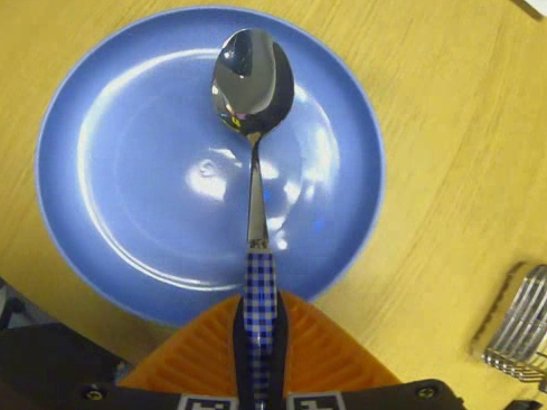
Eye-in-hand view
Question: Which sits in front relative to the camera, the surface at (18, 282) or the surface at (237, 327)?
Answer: the surface at (237, 327)

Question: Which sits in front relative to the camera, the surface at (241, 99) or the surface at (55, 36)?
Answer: the surface at (241, 99)

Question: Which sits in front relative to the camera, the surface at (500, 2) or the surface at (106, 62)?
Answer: the surface at (106, 62)

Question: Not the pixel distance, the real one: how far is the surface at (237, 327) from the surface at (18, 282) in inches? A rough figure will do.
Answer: 7 inches

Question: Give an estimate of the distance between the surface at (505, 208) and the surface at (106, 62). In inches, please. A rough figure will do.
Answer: 11 inches

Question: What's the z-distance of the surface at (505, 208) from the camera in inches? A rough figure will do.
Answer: 9 inches

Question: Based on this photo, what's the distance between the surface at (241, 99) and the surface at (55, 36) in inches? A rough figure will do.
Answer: 7 inches

